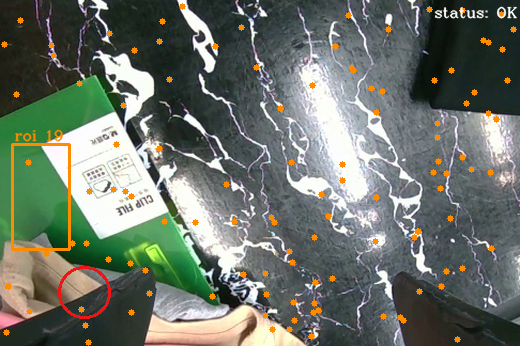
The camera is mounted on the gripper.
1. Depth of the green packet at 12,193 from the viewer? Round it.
roughly 11 inches
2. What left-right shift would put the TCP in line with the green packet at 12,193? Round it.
7 inches to the left
